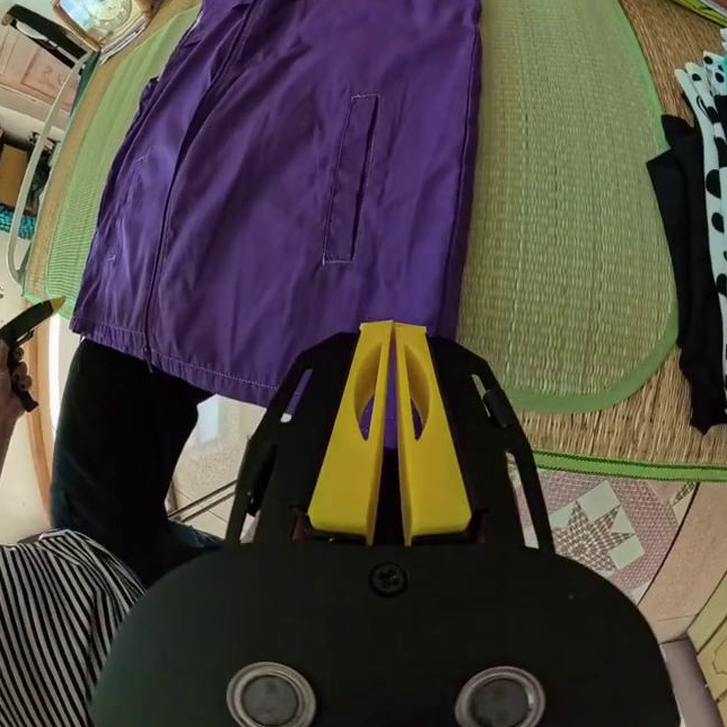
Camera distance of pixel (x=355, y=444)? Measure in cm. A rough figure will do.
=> It's roughly 8 cm from the lens.
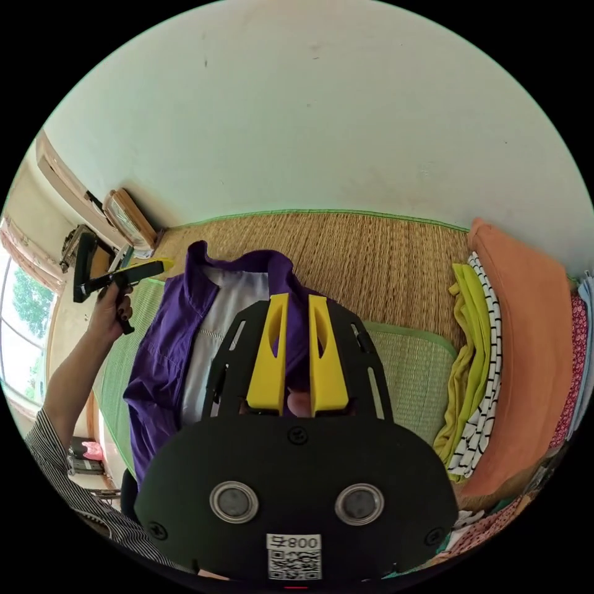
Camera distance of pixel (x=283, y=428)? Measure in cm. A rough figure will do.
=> It's roughly 5 cm from the lens.
